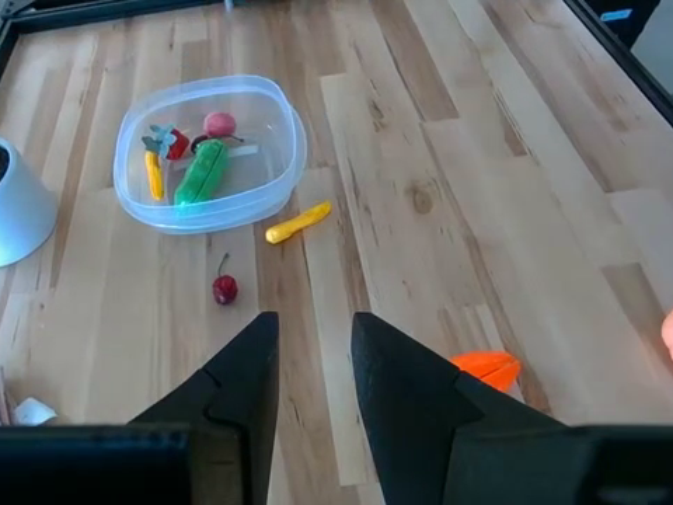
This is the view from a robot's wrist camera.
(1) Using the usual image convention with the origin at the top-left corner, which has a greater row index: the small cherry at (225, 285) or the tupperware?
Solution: the small cherry
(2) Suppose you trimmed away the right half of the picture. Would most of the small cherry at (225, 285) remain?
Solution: yes
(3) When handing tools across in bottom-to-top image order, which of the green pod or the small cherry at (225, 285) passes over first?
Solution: the small cherry
